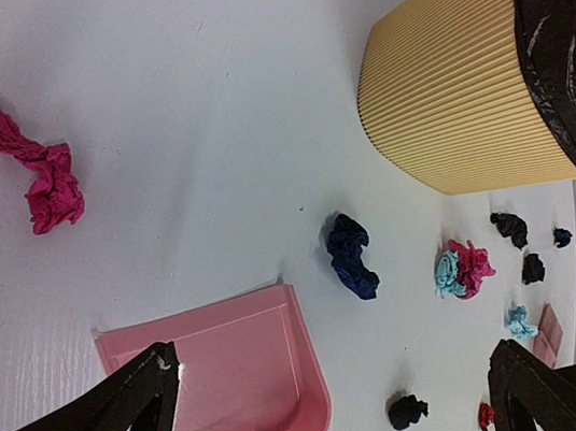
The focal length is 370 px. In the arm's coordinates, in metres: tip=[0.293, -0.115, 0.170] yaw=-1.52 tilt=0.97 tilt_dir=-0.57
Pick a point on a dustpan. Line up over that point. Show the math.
Dustpan: pixel (252, 385)
Where the gripper would land: (173, 317)
Offset right in the picture ≈ 0.058 m
Offset up in the picture ≈ -0.051 m
Picture right, in the arm's axes = (cos(yaw), sin(yaw)) = (cos(-1.52), sin(-1.52)) = (0.051, -0.999)
Picture up, in the arm's axes = (-sin(yaw), cos(yaw)) = (0.999, 0.051)
Move = offset right · picture right + offset up · picture up = 0.058 · (0.051, -0.999) + (-0.051) · (0.999, 0.051) = (-0.048, -0.061) m
Goal = tip + move = (0.293, -0.115) + (-0.048, -0.061) = (0.245, -0.176) m
Distance to move = √((-0.048)² + (-0.061)²) = 0.078 m
Lined up before moving (within 0.02 m)? 0.078 ≥ 0.02, so no
